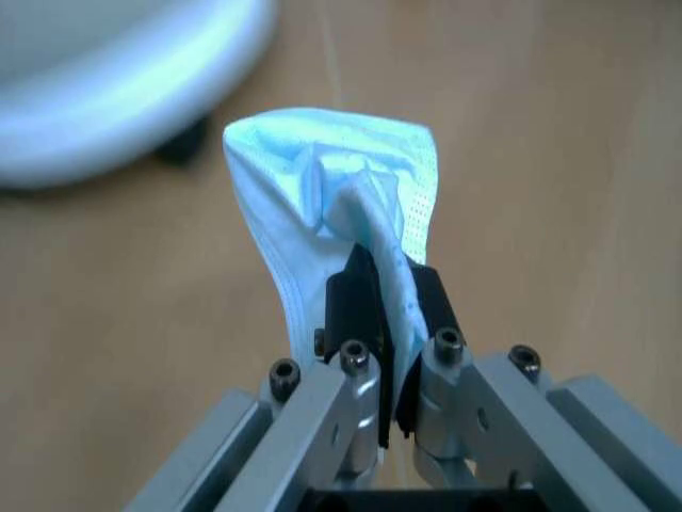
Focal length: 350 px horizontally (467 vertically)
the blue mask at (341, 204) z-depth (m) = 0.135
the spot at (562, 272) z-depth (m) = 0.292
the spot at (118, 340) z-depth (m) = 0.305
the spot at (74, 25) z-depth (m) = 0.257
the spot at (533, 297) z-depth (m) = 0.285
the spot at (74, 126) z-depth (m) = 0.287
